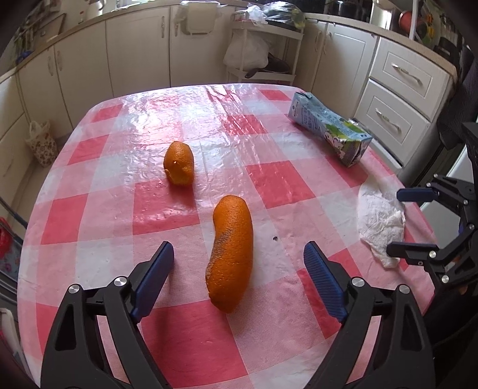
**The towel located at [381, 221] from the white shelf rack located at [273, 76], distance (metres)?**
0.968 m

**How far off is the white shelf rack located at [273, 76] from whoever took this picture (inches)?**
33.4 in

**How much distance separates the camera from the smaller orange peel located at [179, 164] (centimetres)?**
15.0 cm

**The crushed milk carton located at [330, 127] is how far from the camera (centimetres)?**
20.4 cm

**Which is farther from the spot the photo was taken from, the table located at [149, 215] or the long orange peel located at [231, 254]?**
the table

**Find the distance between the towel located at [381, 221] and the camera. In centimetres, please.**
15.5 cm

